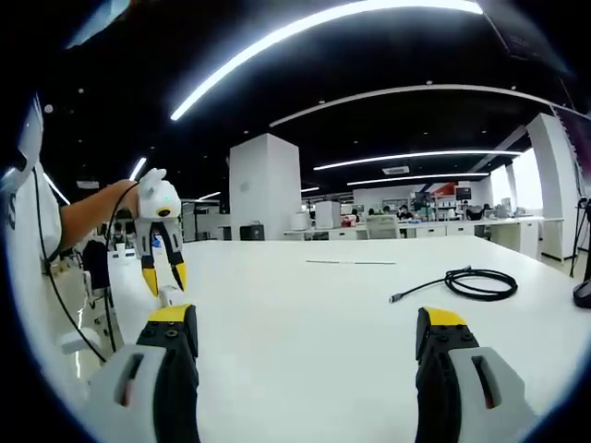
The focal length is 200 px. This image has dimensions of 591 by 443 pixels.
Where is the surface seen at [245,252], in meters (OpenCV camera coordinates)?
(-0.321, 0.140, 0.984)

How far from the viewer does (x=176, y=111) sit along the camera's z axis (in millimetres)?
1951

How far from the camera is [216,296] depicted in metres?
0.35

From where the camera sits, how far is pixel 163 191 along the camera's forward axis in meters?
0.25

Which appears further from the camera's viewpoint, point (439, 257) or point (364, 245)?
point (364, 245)

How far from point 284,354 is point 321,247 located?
32.77 inches

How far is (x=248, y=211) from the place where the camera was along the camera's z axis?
3.54 metres

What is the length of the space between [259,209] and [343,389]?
345.8cm

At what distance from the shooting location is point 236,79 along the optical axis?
1.91 metres

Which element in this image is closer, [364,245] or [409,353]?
[409,353]

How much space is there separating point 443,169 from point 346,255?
234.81 inches

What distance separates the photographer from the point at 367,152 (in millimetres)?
4630

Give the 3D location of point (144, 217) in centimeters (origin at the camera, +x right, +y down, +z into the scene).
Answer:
(-26.9, -1.4, 24.2)

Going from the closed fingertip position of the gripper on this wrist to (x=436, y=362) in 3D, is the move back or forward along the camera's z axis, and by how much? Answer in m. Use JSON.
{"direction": "back", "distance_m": 0.075}

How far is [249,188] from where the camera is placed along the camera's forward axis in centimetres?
352.6

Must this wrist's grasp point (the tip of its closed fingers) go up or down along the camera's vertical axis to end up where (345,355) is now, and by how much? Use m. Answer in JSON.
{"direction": "down", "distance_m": 0.077}

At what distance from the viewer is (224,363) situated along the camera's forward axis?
0.492 feet

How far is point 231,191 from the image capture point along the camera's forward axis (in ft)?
12.39

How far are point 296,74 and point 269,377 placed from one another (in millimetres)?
2786

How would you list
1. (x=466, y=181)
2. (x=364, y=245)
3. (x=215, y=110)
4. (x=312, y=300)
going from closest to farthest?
(x=312, y=300) < (x=364, y=245) < (x=215, y=110) < (x=466, y=181)

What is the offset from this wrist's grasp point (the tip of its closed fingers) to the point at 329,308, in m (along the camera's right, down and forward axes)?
(0.025, 0.075, 0.157)

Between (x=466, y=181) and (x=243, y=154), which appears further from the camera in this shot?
(x=466, y=181)

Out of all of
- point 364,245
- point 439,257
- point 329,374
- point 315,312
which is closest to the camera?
point 329,374

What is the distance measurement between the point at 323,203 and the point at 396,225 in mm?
1190

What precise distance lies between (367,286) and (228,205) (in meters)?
4.14

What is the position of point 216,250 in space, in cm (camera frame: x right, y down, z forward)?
(-55.1, 15.2, 110.4)

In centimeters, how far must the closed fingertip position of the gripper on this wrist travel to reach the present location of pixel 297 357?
9.2
